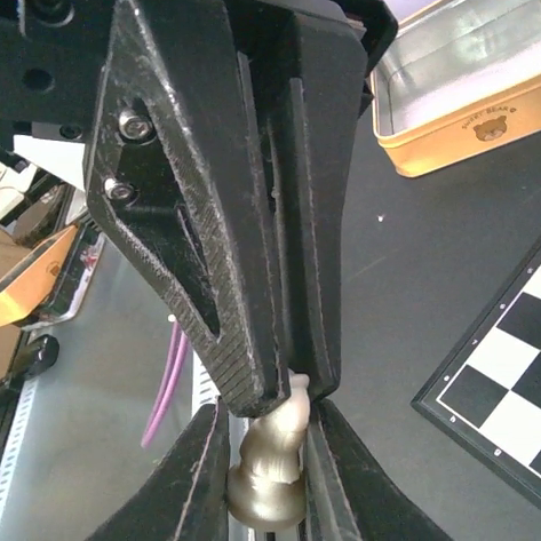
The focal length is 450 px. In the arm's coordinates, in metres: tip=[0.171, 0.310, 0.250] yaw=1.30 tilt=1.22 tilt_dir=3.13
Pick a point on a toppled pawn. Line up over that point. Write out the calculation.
Toppled pawn: at (267, 488)
Where the gripper would land: (266, 423)
Offset right in the picture ≈ 0.003 m
Offset up in the picture ≈ -0.014 m
Picture right, in the arm's axes = (cos(yaw), sin(yaw)) = (cos(1.30), sin(1.30)) = (0.267, 0.964)
Picture up, in the arm's axes = (-sin(yaw), cos(yaw)) = (-0.964, 0.267)
Move = offset right · picture right + offset up · picture up = 0.003 · (0.267, 0.964) + (-0.014) · (-0.964, 0.267) = (0.014, -0.001) m
Target = tip + move = (0.171, 0.310) + (0.014, -0.001) = (0.185, 0.309) m
Distance to move = √(0.014² + (-0.001)²) = 0.014 m
Already lined up (within 0.02 m)? 0.014 < 0.02, so yes
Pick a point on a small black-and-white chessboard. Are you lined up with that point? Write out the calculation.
Small black-and-white chessboard: at (528, 391)
Where the gripper would land: (266, 423)
Offset right in the picture ≈ 0.038 m
Offset up in the picture ≈ 0.080 m
Picture right, in the arm's axes = (cos(yaw), sin(yaw)) = (cos(1.30), sin(1.30)) = (0.267, 0.964)
Picture up, in the arm's axes = (-sin(yaw), cos(yaw)) = (-0.964, 0.267)
Move = offset right · picture right + offset up · picture up = 0.038 · (0.267, 0.964) + 0.080 · (-0.964, 0.267) = (-0.067, 0.058) m
Target = tip + move = (0.171, 0.310) + (-0.067, 0.058) = (0.104, 0.368) m
Distance to move = √((-0.067)² + 0.058²) = 0.089 m
Lined up (within 0.02 m)? 0.089 ≥ 0.02, so no
